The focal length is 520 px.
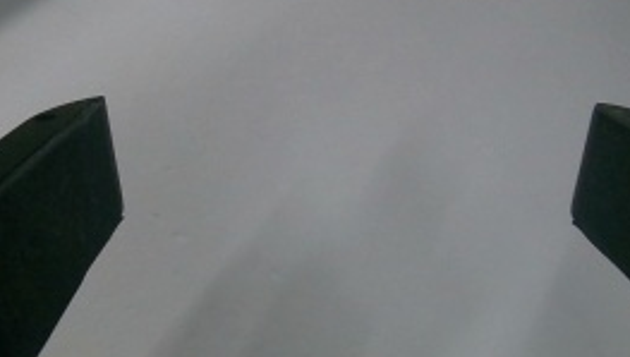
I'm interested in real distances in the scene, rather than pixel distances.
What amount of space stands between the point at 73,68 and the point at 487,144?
0.454 feet

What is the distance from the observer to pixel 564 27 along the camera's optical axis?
189mm

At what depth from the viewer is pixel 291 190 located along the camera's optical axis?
15.4cm

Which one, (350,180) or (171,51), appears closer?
(350,180)

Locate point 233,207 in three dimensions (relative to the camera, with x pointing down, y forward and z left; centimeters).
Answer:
(0.8, 15.0, 2.3)

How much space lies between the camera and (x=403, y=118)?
0.167 m

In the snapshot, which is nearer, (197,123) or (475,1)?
(197,123)

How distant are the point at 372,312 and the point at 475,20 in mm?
115

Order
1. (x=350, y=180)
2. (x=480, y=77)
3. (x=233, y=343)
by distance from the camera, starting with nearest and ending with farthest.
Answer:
(x=233, y=343) → (x=350, y=180) → (x=480, y=77)

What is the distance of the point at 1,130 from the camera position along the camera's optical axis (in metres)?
0.159

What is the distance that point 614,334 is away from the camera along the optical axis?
5.42 inches

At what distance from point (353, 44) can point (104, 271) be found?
0.108m

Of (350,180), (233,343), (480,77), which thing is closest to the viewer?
(233,343)

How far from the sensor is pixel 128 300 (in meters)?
0.137

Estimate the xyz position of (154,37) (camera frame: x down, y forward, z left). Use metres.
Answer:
(-0.050, 0.179, 0.057)

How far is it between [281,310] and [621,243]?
0.082 m

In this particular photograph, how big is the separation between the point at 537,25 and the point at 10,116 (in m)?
0.185

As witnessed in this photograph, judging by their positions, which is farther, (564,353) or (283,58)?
(283,58)

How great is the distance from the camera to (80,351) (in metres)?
0.131

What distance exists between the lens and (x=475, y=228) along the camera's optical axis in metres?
0.150

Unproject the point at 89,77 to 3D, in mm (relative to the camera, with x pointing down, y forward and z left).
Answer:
(-34, 170, 75)

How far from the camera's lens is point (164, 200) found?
15.1cm

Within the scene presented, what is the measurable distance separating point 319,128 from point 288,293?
53 mm
